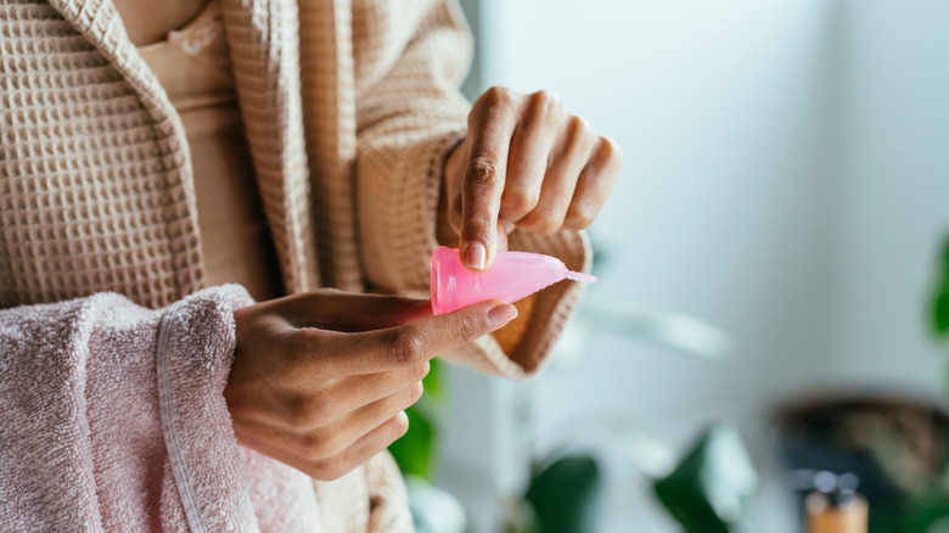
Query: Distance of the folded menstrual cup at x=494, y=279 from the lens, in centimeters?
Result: 49.5
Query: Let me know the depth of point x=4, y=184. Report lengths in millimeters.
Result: 529
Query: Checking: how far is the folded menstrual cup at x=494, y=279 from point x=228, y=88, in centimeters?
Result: 20.7
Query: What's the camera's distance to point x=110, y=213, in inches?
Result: 21.9
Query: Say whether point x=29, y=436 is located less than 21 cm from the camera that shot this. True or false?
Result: false
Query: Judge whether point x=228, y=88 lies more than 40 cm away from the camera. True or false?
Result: true
